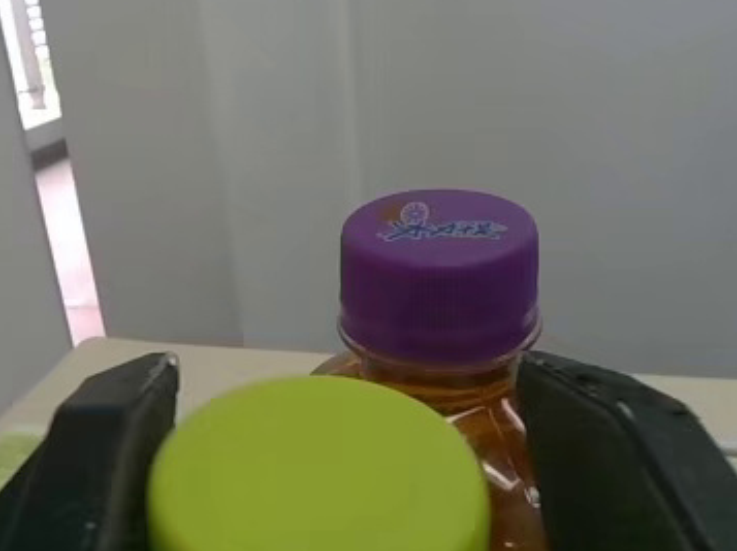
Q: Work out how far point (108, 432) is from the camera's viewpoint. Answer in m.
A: approx. 0.073 m
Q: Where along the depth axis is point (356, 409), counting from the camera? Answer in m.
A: approx. 0.082 m
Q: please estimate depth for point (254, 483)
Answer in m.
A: approx. 0.072 m
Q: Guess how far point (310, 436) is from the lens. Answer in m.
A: approx. 0.078 m
